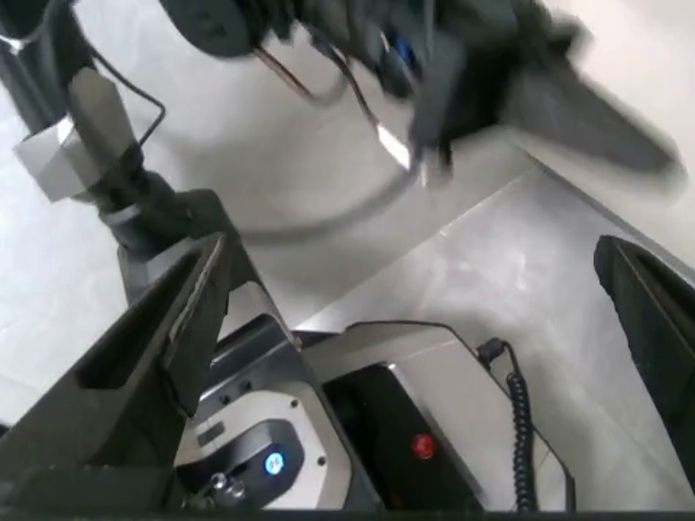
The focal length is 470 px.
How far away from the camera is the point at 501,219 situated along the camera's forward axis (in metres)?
0.982

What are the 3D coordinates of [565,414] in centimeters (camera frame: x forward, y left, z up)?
(73.3, -34.8, -24.6)

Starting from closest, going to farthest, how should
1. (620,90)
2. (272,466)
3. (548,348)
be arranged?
1. (272,466)
2. (620,90)
3. (548,348)

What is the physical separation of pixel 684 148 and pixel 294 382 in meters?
0.534

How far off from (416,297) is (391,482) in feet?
1.454

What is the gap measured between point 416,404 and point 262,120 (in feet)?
1.500

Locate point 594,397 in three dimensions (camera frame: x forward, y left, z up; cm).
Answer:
(73.0, -39.4, -21.8)

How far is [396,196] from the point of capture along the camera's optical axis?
913 millimetres

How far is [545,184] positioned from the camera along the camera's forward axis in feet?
3.225

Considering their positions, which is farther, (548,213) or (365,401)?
(548,213)

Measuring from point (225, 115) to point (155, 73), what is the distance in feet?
0.343

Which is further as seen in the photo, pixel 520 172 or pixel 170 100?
pixel 520 172

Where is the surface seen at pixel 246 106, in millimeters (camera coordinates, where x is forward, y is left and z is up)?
(691, 141, 220)

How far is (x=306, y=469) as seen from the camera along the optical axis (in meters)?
0.405

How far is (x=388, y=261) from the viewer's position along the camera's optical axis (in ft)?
3.363

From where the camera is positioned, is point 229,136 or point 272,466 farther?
point 229,136

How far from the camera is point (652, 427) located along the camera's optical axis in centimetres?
67.7

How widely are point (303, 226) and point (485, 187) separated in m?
0.408

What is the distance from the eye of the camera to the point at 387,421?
60.9 cm

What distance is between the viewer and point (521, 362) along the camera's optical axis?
80.9 cm

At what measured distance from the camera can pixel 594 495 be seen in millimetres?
659

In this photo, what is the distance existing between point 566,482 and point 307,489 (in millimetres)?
299

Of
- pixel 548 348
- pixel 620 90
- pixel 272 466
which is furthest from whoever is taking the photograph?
pixel 548 348
